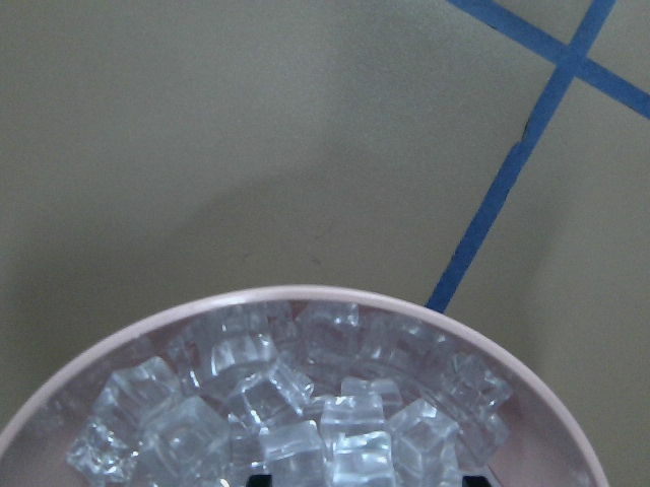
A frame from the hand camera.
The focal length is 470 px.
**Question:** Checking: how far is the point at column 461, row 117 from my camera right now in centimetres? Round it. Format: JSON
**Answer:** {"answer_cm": 22}

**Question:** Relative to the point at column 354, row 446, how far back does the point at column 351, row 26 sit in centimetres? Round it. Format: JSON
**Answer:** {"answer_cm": 5}

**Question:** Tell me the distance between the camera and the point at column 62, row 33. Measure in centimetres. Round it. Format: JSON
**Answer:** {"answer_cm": 21}

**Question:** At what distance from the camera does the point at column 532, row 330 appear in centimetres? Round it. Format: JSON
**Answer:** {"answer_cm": 24}

